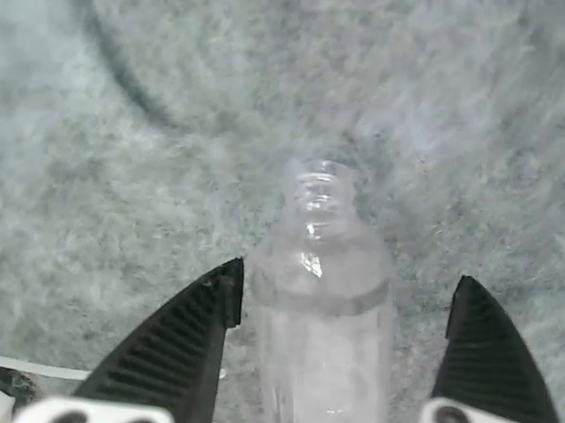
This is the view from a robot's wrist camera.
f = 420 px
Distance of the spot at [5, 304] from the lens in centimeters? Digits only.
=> 15.4
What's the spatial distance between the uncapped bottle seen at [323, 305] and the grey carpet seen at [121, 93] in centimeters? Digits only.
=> 9.0
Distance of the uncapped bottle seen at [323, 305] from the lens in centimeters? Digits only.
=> 14.0
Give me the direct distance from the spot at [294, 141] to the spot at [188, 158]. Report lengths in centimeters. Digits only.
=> 3.3
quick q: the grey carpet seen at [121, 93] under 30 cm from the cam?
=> Yes
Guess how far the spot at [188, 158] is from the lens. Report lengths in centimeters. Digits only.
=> 13.2
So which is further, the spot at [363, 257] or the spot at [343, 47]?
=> spot at [363, 257]
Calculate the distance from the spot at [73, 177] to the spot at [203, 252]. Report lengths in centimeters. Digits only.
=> 4.7
